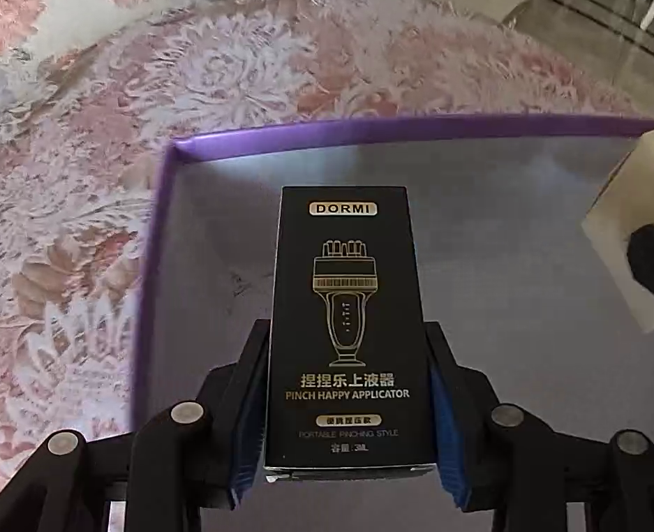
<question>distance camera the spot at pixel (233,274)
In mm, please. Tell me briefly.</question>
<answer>The range from the camera to the spot at pixel (233,274) is 238 millimetres.</answer>
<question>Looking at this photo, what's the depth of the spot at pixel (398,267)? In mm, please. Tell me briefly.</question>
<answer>The distance between the lens and the spot at pixel (398,267) is 114 millimetres.</answer>
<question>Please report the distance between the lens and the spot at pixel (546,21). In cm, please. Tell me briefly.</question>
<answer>From the lens, the spot at pixel (546,21) is about 183.7 centimetres away.</answer>
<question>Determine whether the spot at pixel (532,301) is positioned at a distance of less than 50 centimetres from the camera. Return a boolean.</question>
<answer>true</answer>
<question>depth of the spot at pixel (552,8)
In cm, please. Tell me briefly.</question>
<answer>In camera coordinates, the spot at pixel (552,8) has a depth of 192.7 centimetres.</answer>
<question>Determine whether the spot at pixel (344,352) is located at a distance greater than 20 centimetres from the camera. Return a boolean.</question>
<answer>false</answer>
